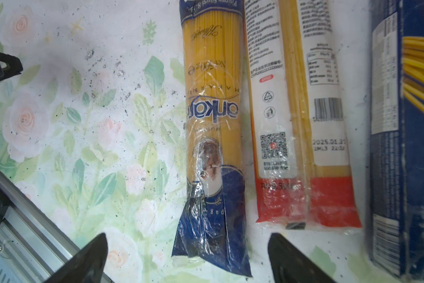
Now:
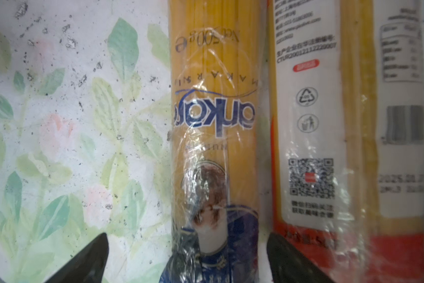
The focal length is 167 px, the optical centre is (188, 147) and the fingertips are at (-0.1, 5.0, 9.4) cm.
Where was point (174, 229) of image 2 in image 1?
[188, 185]
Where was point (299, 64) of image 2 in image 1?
[262, 78]
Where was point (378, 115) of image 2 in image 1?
[309, 104]
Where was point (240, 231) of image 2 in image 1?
[230, 182]
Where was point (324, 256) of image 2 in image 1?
[284, 195]
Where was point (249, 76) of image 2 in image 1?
[233, 86]
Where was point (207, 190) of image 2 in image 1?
[208, 155]
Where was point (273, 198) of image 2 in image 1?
[254, 164]
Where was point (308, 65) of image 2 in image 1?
[267, 78]
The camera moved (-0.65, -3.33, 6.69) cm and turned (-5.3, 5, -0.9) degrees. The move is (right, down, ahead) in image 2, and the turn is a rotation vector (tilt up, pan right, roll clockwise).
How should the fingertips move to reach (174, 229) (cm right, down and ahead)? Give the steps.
Same point in image 1: (188, 185)
Lens distortion: small
Without the rotation = (188, 185) rotated by (5.3, -5, 0.9) degrees = (173, 169)
Parallax in y = 169 - 229 = -60 px
Pixels from centre = 169 - 147 = 22 px
Depth = (focal length * move down - pixels from centre * move ahead) / parallax = (167 * (-3.33) - 22 * 6.69) / (-60) = (-556.11 - 147.18) / (-60) = -703.29 / (-60) = 11.7 cm
Right of the camera ~ -1.0 cm
Down from the camera ~ 5.4 cm
From the fingertips = (right, down, depth) - fingertips = (-1.0, 5.4, 11.7) - (-0.1, 5.0, 9.4) = (-0.9, 0.4, 2.3) cm
If I closed now, would that point be between the fingertips? no
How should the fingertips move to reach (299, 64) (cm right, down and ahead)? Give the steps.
Same point in image 1: (262, 78)
Lens distortion: small
Without the rotation = (262, 78) rotated by (5.3, -5, 0.9) degrees = (249, 63)
Parallax in x = 249 - 299 = -50 px
Pixels from centre = 249 - 188 = 61 px
Depth = (focal length * move right - pixels from centre * move ahead) / parallax = (167 * (-0.65) - 61 * 6.69) / (-50) = (-108.55 - 408.09) / (-50) = -516.64 / (-50) = 10.3 cm
Right of the camera ~ 6.9 cm
Down from the camera ~ -4.8 cm
From the fingertips = (right, down, depth) - fingertips = (6.9, -4.8, 10.3) - (-0.1, 5.0, 9.4) = (7.0, -9.8, 0.9) cm
If I closed now, would that point be between the fingertips? no
